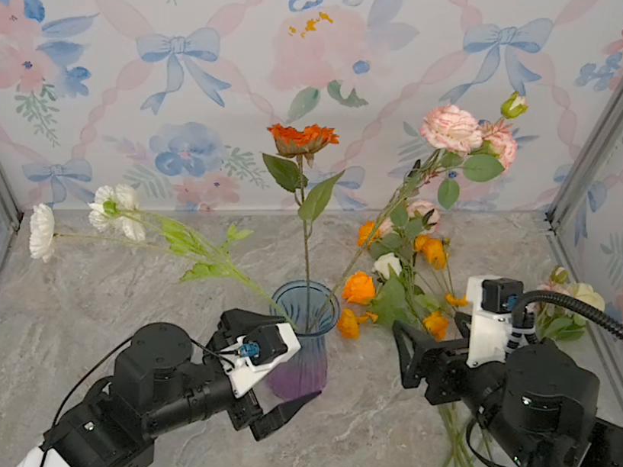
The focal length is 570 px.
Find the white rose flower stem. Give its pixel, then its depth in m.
(381, 263), 1.106 m
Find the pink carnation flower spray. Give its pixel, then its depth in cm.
(455, 141), 70.3 cm
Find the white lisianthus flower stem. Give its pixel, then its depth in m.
(118, 219), 0.703 m
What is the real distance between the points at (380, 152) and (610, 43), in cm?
42.2
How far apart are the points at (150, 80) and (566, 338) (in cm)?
88.6
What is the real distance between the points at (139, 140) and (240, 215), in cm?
26.5
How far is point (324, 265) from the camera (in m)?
1.147
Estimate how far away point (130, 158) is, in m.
1.160
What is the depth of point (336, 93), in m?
1.052
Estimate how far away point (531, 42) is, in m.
0.974
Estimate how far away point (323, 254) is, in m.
1.171
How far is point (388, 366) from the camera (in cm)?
100.8
